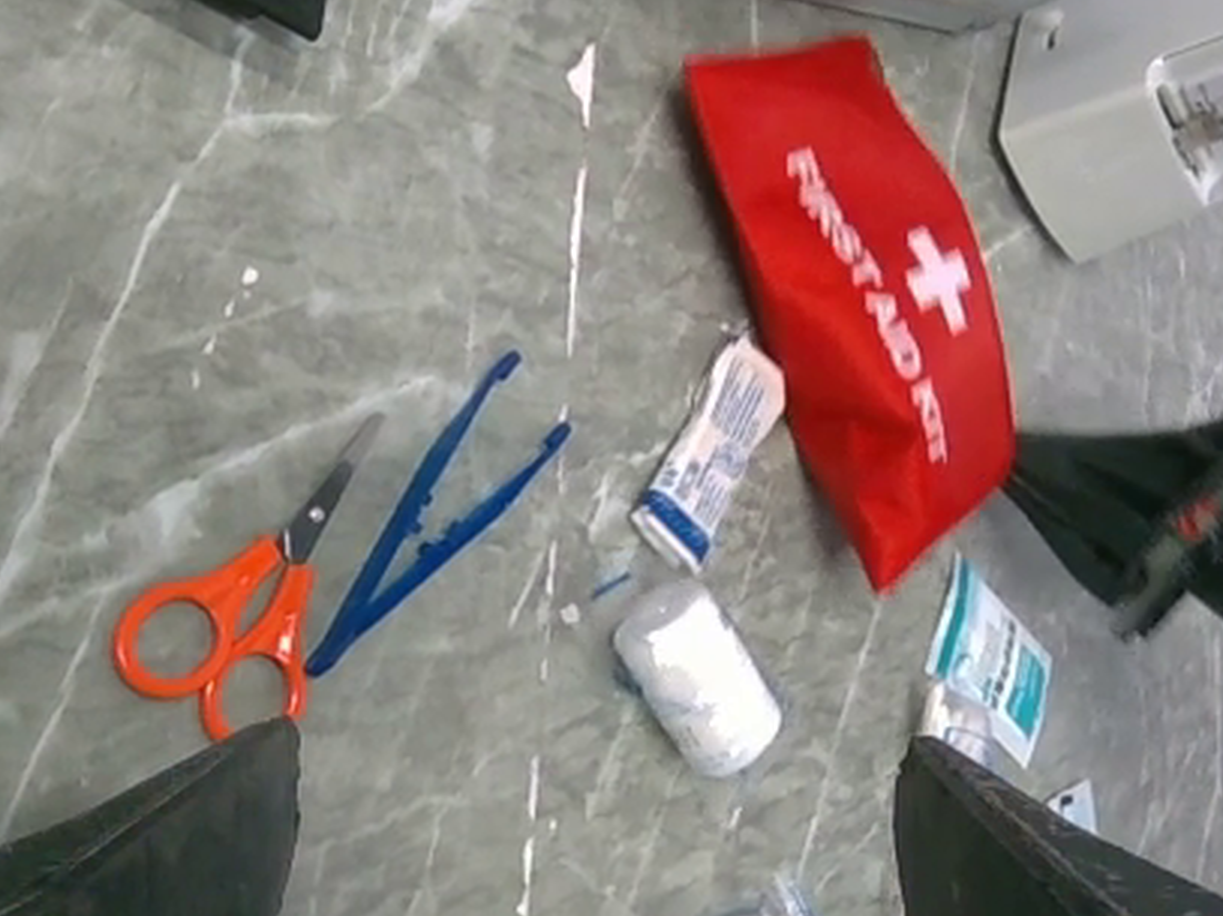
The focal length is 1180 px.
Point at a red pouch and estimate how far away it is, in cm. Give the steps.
Pixel: (878, 334)
Opposite edges: (792, 52), (946, 529)
Span in the image = sqrt((946 - 792)^2 + (529 - 52)^2) = 501 px
True span: about 17.4 cm
Distance = focal length * true span / span in the image = 1180 * 17.4 / 501 = 41.0 cm
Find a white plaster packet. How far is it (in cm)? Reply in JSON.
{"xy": [740, 403], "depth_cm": 39.8}
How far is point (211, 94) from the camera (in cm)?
27.0
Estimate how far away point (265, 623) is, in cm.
27.4
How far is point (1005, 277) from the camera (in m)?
0.55
